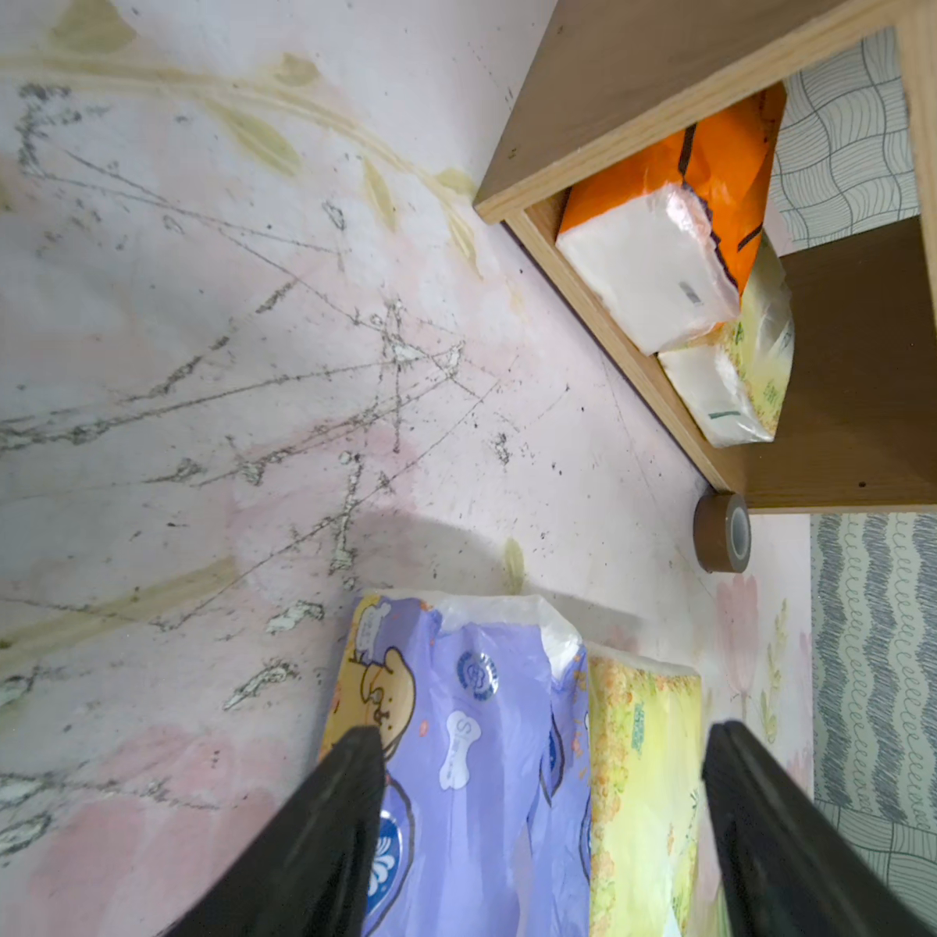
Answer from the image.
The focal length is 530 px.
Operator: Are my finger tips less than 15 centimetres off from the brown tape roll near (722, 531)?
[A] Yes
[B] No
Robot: [B]
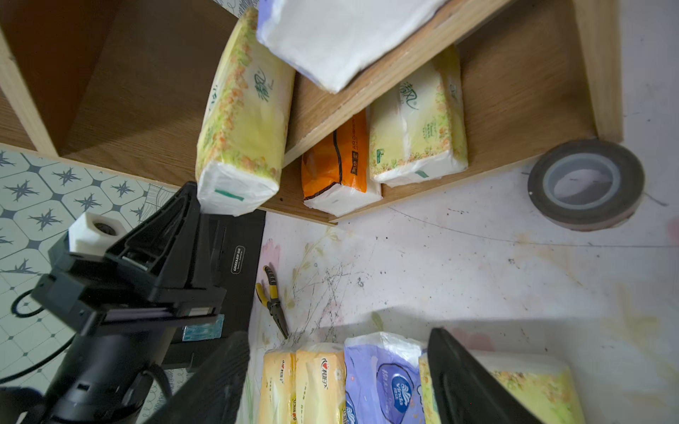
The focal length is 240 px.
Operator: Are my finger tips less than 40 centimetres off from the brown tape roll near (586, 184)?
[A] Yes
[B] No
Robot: [A]
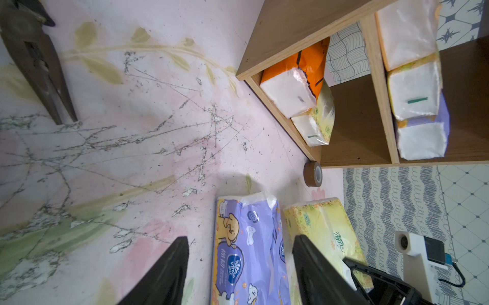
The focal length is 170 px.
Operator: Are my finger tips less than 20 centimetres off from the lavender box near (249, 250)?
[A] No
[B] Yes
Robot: [B]
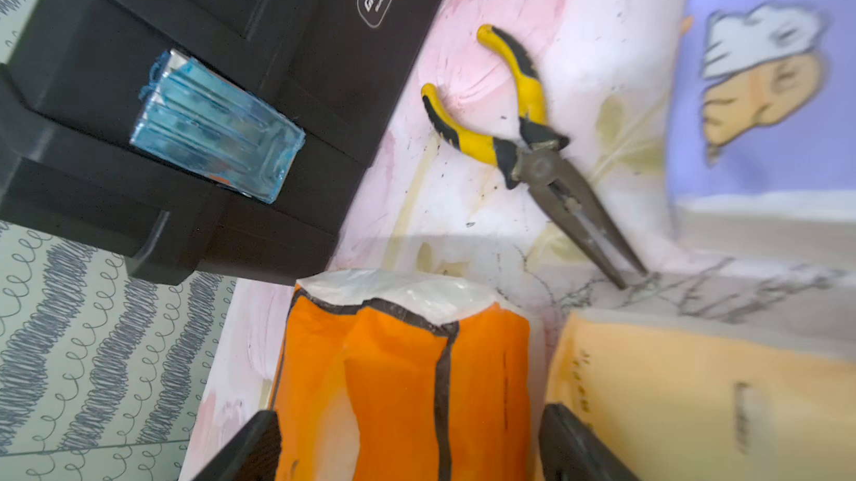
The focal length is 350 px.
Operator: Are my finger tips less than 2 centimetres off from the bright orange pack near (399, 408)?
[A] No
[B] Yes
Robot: [B]
